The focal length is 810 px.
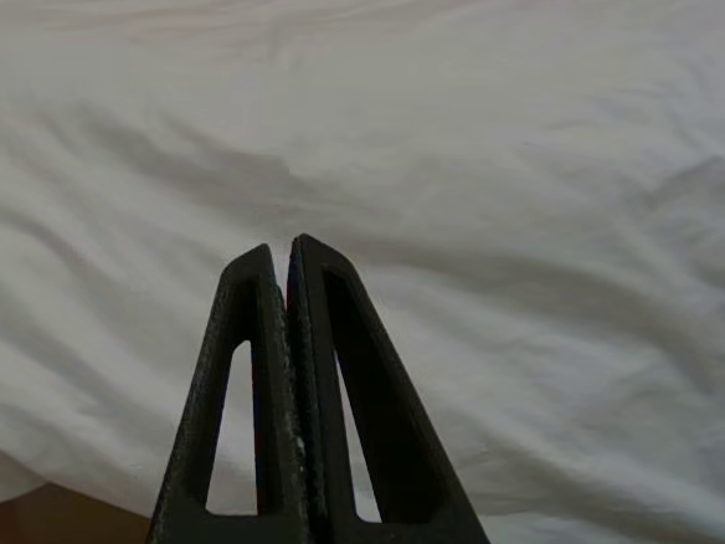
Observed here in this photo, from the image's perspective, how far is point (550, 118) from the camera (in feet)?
1.965

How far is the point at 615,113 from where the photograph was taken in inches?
23.84

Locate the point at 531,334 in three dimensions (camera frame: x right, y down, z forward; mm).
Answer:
(115, 44, 594)

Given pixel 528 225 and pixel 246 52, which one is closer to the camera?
pixel 528 225

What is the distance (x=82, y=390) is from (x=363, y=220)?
226 mm

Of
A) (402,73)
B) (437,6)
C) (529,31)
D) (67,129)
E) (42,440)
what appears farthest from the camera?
(437,6)

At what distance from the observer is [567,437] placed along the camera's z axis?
589 mm

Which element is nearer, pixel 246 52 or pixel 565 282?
pixel 565 282

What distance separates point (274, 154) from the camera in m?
0.569

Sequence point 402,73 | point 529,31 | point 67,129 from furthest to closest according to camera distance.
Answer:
point 529,31, point 402,73, point 67,129

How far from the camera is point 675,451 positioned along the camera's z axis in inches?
24.17

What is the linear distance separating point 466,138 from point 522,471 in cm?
23.3

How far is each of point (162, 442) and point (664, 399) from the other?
35.1cm

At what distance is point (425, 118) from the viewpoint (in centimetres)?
59.0

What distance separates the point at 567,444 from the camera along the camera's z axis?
1.929 ft

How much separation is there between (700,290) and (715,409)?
0.287ft

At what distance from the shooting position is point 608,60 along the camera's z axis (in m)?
0.638

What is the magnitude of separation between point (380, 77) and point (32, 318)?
30.4 centimetres

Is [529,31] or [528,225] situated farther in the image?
[529,31]

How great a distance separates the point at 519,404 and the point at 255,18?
0.399 meters

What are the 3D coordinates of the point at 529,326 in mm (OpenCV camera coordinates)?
(113, 38, 593)

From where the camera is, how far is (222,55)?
0.625m

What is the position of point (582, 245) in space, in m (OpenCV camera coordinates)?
(0.145, -0.017, 0.583)
